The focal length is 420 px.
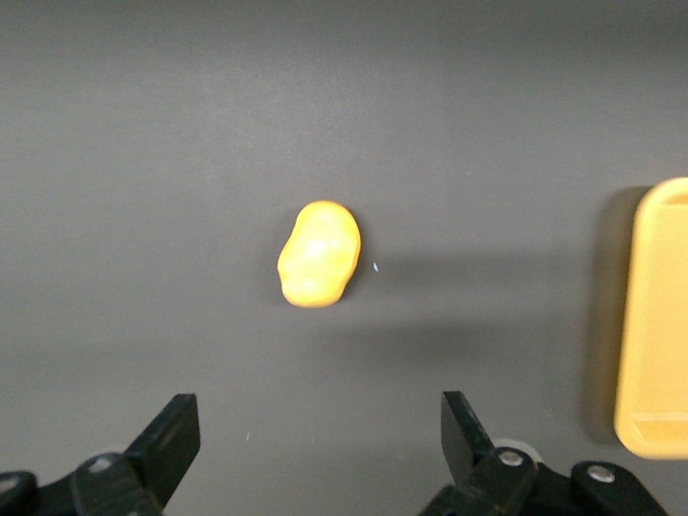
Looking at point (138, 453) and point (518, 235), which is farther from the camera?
point (518, 235)

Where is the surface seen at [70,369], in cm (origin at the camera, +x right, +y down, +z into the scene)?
(-28.0, 10.8, 41.7)

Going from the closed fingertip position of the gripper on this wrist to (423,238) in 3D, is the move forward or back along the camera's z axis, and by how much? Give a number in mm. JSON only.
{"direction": "forward", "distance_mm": 226}

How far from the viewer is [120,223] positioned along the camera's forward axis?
1.280ft

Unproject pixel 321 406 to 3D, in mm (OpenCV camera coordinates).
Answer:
(-26, 146, 421)

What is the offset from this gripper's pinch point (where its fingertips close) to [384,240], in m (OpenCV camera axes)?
(0.045, -0.083, 0.227)

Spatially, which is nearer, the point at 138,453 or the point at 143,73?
the point at 138,453

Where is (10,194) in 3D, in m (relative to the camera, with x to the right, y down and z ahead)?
(-0.315, -0.064, 0.386)

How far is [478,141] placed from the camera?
0.373 m

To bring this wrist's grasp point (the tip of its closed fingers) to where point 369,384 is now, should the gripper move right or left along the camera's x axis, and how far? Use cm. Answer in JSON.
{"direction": "right", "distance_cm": 3.2}

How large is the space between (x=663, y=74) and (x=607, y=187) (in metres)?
0.104

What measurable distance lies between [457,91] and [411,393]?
11.39 inches

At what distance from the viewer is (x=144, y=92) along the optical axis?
1.212 feet

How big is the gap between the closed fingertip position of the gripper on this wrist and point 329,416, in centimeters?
27.6

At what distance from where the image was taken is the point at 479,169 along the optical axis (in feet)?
1.240

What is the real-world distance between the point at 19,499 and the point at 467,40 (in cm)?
40.3

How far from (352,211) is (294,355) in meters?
0.153

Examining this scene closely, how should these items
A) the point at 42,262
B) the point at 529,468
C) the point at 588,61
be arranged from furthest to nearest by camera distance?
the point at 42,262 > the point at 588,61 > the point at 529,468

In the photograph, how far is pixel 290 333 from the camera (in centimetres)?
40.8

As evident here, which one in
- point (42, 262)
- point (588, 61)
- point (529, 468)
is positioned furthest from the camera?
point (42, 262)

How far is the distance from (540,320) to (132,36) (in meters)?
0.455

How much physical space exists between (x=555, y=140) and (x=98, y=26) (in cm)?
41.6

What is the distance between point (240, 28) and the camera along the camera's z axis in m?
0.359

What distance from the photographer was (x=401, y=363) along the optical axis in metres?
0.412

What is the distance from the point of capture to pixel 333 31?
359 millimetres

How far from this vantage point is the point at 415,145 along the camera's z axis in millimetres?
375

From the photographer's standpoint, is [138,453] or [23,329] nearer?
[138,453]
